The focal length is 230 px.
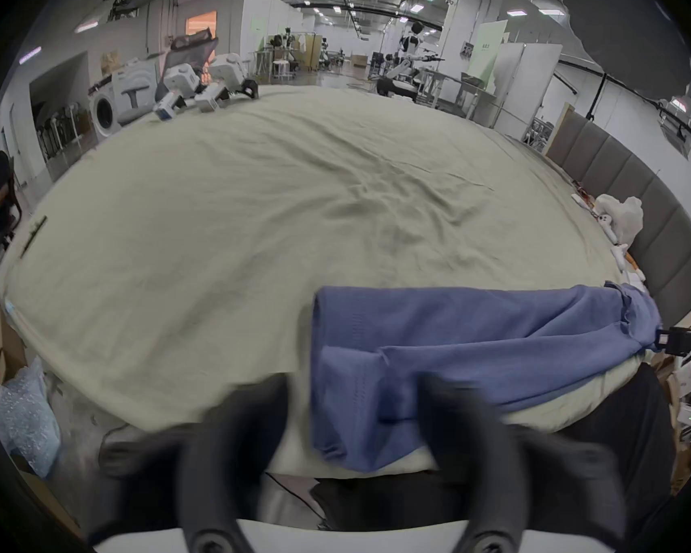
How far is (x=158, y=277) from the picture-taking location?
0.15m

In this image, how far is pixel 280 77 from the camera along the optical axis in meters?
3.69

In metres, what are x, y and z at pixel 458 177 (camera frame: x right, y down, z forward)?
(0.190, -0.167, 0.334)

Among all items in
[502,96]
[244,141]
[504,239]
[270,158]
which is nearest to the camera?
[504,239]

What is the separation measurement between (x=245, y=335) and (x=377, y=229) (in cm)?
15.1

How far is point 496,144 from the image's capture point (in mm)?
619

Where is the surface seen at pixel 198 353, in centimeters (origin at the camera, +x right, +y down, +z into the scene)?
(-9.6, 5.0, 12.6)

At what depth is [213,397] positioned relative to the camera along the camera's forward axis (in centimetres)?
11.2

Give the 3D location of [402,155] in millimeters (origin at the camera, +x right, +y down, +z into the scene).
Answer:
(95, -205, 346)

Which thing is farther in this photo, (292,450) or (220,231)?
(220,231)

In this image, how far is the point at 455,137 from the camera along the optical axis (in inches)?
20.28

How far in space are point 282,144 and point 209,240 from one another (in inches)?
8.92

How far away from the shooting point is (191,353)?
12.5 cm

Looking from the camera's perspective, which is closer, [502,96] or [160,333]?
[160,333]

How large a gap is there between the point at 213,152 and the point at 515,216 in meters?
0.50

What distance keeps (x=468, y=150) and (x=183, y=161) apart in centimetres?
60.3

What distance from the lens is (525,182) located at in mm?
425

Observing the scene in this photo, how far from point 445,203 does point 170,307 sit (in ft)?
1.03

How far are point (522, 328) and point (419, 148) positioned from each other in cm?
38.4

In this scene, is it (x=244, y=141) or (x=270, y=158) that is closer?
(x=270, y=158)

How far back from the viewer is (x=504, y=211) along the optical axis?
11.69 inches

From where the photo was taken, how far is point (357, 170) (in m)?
0.29

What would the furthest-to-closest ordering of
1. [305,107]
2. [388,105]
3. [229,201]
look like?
[388,105]
[305,107]
[229,201]
